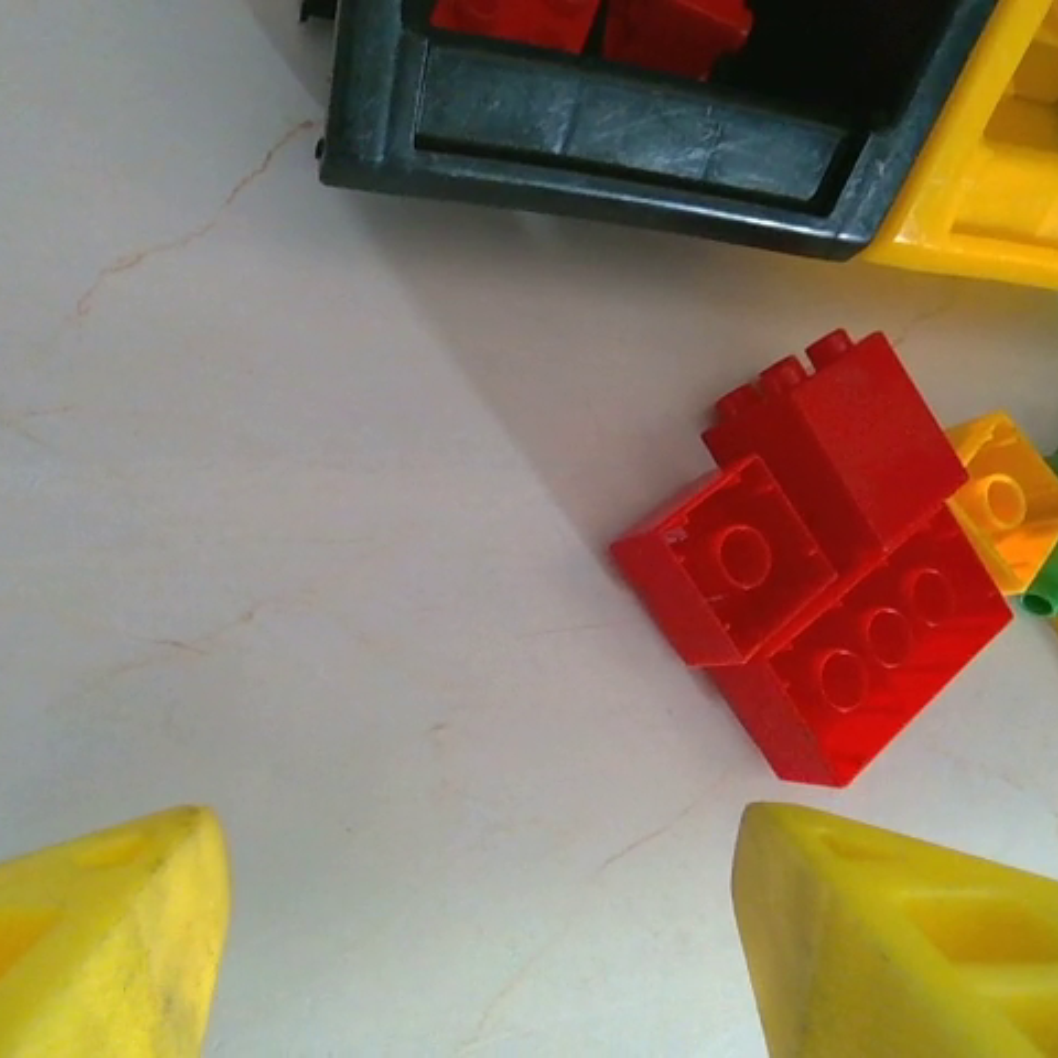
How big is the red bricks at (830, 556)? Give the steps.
Actual size ≈ 7.5 cm
Opposite edges: (717, 417), (938, 689)
Size in pixels = √((938 − 717)² + (689 − 417)²) = 350 px
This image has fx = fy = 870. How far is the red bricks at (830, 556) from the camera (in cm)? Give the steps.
Distance = focal length × actual size / size in pixels = 870 × 7.5 / 350 = 18.6 cm
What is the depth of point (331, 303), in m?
0.179
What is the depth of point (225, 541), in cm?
16.3
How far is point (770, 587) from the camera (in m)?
0.175
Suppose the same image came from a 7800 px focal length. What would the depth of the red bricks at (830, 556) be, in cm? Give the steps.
Distance = focal length × actual size / size in pixels = 7800 × 7.5 / 350 = 167.1 cm
